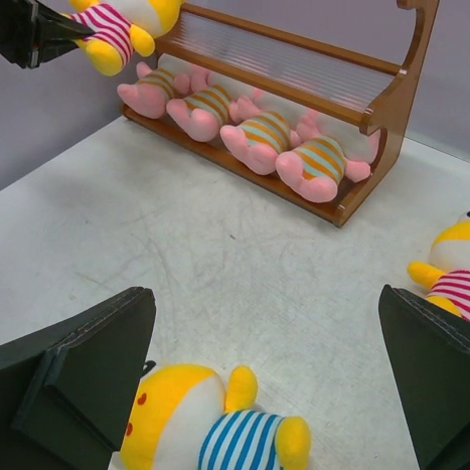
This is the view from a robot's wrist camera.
How far must I translate sideways so my jaws align with the yellow toy at x=195, y=432?
Options: right by 5.9 cm | left by 5.9 cm
left by 5.9 cm
From the wrist camera, does the pink toy at x=334, y=151 show up left or right of the gripper?
Options: left | right
right
gripper pushed 30 cm where it points... still short of the pink toy at x=334, y=151?
Options: No | Yes
Yes
